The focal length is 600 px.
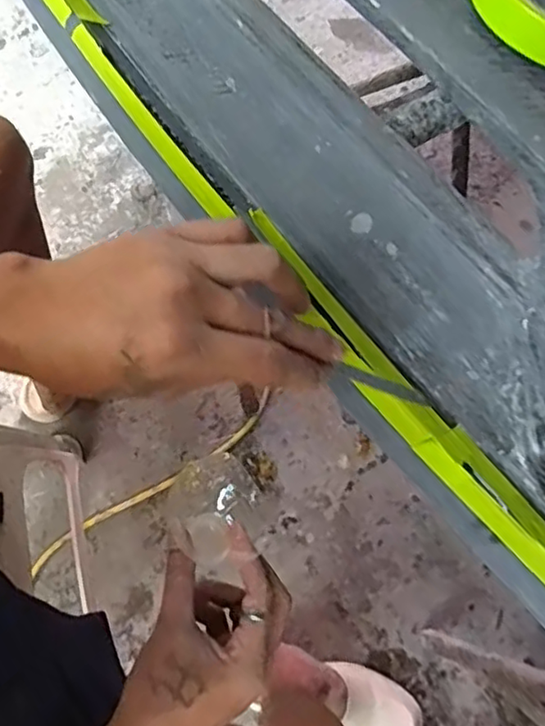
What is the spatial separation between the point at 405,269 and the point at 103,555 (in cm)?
82.7

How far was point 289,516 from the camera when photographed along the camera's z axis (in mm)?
1052

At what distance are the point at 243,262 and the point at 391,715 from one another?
35.59 inches

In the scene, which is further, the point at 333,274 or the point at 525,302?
the point at 333,274

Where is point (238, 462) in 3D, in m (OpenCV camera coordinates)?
(-0.065, 0.161, 1.065)

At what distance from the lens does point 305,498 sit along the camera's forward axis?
106.4cm

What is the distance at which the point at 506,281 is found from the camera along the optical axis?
33.8cm

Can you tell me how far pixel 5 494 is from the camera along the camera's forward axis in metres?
0.584

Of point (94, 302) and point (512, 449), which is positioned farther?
point (512, 449)

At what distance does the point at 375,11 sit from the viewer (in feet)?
1.038

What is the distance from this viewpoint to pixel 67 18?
0.391m

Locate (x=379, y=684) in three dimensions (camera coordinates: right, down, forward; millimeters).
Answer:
(140, 449, 998)

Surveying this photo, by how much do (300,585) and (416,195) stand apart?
808 mm

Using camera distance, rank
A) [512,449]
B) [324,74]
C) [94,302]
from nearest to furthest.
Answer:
[94,302] → [324,74] → [512,449]

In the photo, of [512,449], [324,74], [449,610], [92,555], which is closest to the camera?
[324,74]

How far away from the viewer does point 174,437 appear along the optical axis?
106.4 centimetres

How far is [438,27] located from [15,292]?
0.255 m

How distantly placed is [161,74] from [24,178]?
0.293 meters

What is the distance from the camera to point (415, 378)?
379 mm

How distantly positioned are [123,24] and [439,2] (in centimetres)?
22.1

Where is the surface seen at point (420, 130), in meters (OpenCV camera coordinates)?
(0.087, -0.138, 0.356)

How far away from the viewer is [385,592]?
1047 millimetres

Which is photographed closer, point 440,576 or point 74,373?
point 74,373
